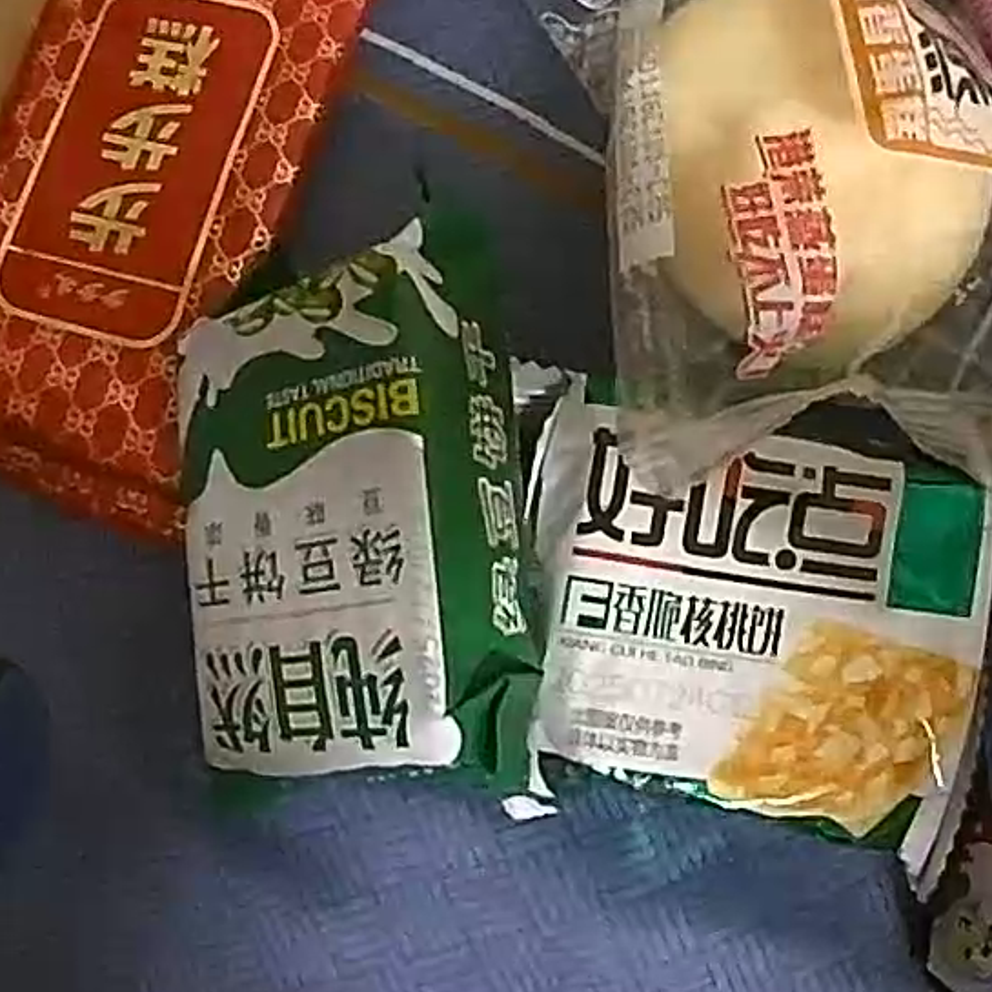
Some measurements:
### Which would survive longer if the image were gradually cropped from the right: the white-and-green walnut cookie pack at [763, 628] or the red packet at [133, 173]?
The red packet.

### Assuming the lens faces north, is the red packet at [133, 173] east or west of the green biscuit pack at [335, 536]?
West.

### Suppose the picture is spun 180°: on which side of the green biscuit pack at [335, 536] does the white-and-green walnut cookie pack at [763, 628] land, right or left?
Left.

